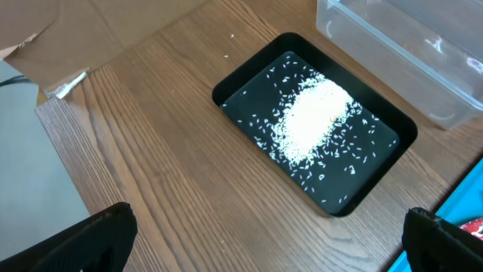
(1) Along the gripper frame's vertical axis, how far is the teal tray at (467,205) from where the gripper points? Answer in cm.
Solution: 20.8 cm down
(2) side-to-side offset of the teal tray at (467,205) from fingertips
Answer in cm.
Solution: 27.3 cm to the right
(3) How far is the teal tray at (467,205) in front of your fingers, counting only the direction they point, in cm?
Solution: 22.5 cm
